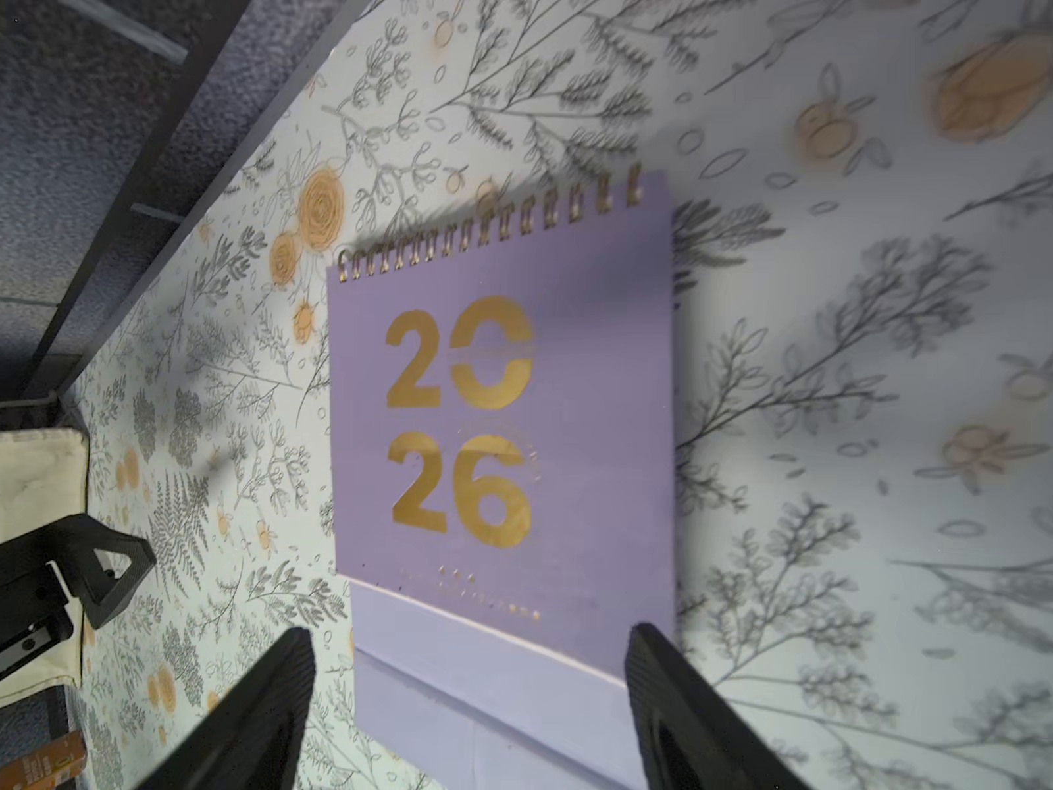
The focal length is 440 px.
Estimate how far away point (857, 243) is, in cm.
10.5
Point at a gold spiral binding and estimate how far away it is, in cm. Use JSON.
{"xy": [420, 242], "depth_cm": 16.9}
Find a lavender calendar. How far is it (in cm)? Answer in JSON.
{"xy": [504, 322], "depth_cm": 14.7}
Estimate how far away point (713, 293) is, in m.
0.122
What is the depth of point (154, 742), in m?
0.438
